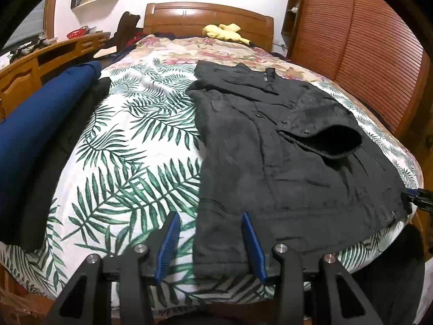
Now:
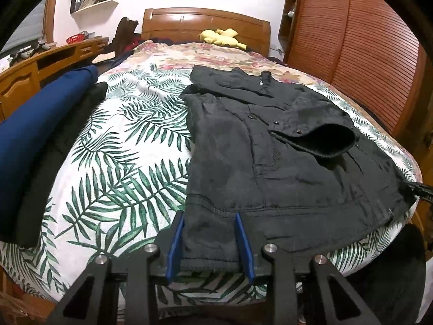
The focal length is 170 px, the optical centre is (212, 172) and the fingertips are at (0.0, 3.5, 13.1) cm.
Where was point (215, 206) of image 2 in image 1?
[226, 211]
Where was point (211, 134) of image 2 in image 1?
[220, 134]
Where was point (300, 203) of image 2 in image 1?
[308, 205]
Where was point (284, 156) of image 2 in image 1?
[292, 157]
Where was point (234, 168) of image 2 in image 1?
[243, 169]
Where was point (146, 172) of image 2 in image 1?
[155, 172]
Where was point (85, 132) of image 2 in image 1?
[89, 129]
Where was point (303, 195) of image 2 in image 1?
[311, 197]
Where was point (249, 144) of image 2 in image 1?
[258, 144]
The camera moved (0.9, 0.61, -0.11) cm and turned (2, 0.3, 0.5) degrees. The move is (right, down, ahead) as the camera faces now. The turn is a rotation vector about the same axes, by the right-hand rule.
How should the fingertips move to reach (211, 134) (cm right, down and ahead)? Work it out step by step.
In image 1: (220, 134)
Lens distortion: small
Without the rotation = (220, 134) rotated by (-2, -0.3, -0.5) degrees = (219, 140)
Shift in x = 219 - 211 = 8 px, too small to triangulate
Depth ~ 17.8 cm
Right of the camera = (x - centre x) * depth / focal length = (211 - 212) * 17.8 / 170 = -0.1 cm
Down from the camera = (y - centre y) * depth / focal length = (134 - 172) * 17.8 / 170 = -4.0 cm
Offset = (right, down, depth) - fingertips = (-0.1, -4.0, 17.8) - (0.0, 3.5, 13.1) = (-0.1, -7.5, 4.7) cm
Between the fingers? no
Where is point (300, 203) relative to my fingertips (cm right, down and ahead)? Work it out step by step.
In image 1: (308, 205)
Lens distortion: too large to triangulate
Depth ~ 14.0 cm
Right of the camera ~ 8.2 cm
Down from the camera ~ 2.9 cm
Offset = (right, down, depth) - fingertips = (8.2, 2.9, 14.0) - (0.0, 3.5, 13.1) = (8.2, -0.6, 0.9) cm
Between the fingers? no
